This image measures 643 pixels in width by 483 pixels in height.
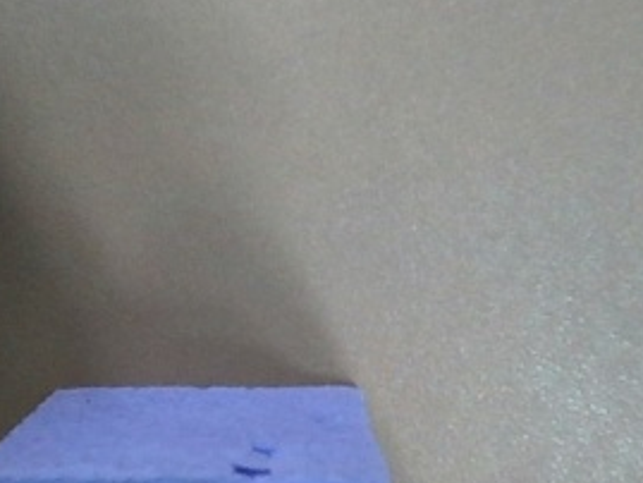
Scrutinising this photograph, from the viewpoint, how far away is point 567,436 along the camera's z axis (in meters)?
0.181

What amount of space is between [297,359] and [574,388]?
0.053 metres

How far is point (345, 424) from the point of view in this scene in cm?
14.9

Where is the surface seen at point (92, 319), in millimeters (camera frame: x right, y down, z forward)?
(-45, 15, 177)

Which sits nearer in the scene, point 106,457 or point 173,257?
point 106,457

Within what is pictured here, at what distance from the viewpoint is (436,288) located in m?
0.179

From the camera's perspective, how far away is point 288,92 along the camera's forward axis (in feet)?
0.580

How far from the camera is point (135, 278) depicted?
17.7 cm

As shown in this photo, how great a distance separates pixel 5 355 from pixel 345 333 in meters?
0.066

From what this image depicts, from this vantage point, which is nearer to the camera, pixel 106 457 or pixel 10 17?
pixel 106 457

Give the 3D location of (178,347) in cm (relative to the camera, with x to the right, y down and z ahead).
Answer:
(-2.8, 2.1, 17.7)

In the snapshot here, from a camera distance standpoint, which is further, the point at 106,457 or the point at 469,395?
the point at 469,395

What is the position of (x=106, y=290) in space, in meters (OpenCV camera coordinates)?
(-0.042, 0.009, 0.176)

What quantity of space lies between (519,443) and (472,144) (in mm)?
58

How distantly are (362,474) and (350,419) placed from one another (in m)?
0.032

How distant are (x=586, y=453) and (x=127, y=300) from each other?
0.093 metres

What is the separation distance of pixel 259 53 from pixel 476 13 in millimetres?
42

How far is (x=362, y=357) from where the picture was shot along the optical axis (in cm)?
17.9

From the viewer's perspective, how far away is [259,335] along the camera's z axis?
7.00 inches

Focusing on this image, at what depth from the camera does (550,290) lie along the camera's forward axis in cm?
18.0

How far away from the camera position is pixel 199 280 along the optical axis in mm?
177
